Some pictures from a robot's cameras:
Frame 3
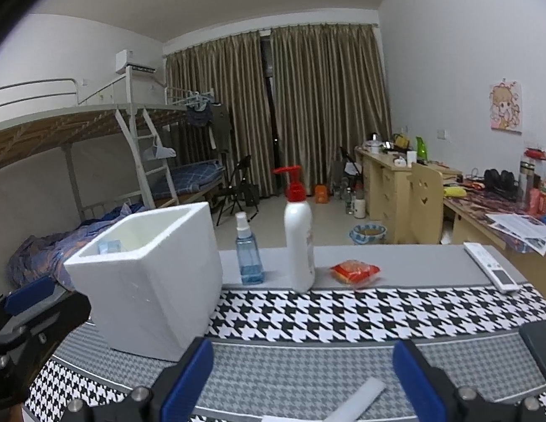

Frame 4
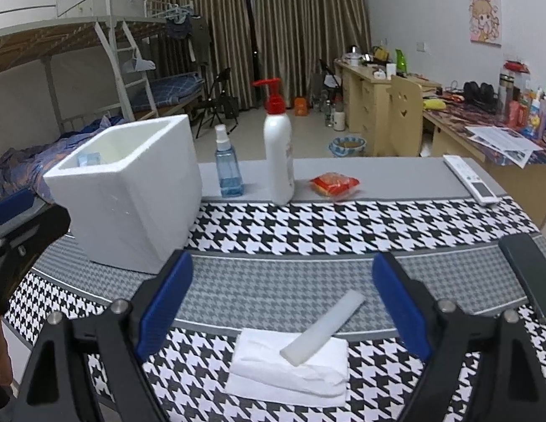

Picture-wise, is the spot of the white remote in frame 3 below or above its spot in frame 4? below
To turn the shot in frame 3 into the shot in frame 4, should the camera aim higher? no
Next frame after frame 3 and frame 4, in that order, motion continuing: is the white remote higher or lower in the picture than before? higher
